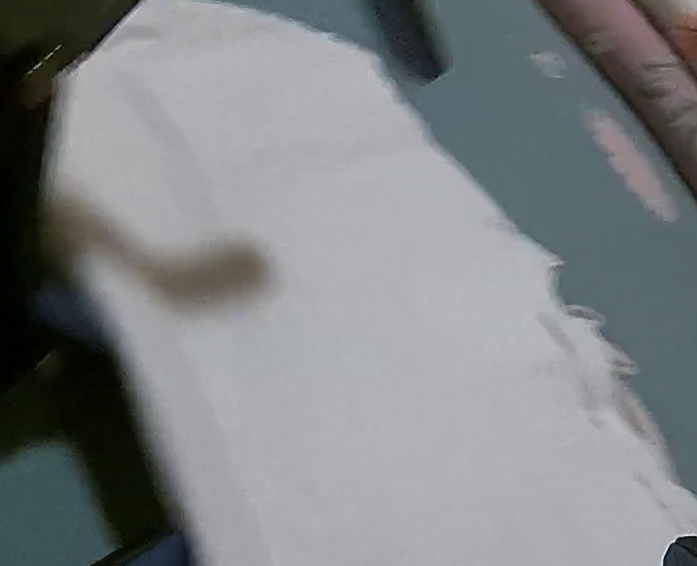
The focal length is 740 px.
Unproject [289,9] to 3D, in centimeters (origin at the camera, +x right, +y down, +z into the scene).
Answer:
(-3.6, -15.5, 39.8)

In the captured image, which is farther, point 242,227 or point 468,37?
point 468,37

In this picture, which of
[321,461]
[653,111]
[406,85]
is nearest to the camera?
[321,461]

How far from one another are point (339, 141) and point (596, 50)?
747mm

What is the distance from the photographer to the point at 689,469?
36.9cm

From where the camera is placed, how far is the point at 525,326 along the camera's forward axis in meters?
0.335

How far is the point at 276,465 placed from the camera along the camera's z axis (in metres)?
0.198

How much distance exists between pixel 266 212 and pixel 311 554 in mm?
123

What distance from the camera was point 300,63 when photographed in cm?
35.2

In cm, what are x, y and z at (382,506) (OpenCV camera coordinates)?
(0.9, 6.5, 20.9)

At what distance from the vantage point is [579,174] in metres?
0.547

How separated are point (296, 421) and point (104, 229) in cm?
8.0

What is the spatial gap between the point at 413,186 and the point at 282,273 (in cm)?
12.4

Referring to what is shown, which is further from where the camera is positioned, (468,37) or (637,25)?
(637,25)

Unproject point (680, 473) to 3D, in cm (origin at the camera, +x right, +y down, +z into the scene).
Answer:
(17.8, 10.0, 35.9)

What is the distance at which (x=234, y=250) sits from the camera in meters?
0.239

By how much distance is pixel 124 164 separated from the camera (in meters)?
0.234

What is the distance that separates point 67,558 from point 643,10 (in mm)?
1028

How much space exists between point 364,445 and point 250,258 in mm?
71

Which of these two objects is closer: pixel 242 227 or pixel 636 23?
pixel 242 227

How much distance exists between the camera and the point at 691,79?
894mm

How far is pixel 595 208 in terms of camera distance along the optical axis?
1.710ft

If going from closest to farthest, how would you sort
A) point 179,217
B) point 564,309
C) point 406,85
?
1. point 179,217
2. point 564,309
3. point 406,85
